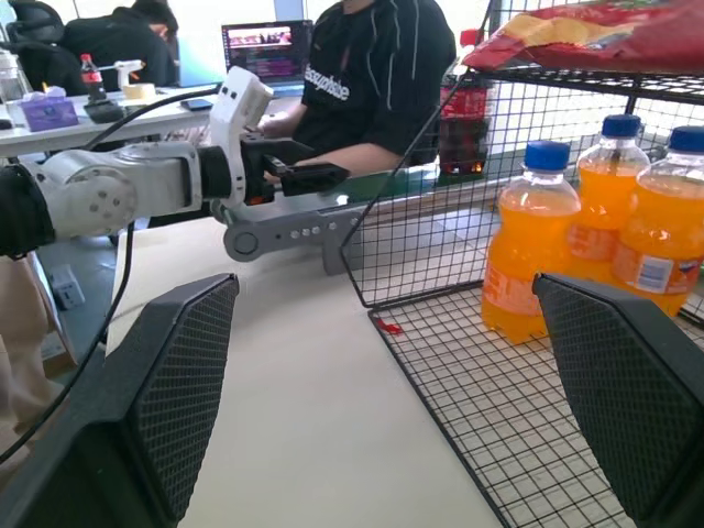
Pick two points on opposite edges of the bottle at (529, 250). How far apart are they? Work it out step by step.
Physical size ~ 15.9 cm
Edge pixels: (513, 342), (550, 142)
Apparent size = sqrt((550 - 513)**2 + (342 - 142)**2) = 203 px
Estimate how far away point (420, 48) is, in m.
0.865
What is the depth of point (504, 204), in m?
0.327
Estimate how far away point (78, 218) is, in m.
0.314
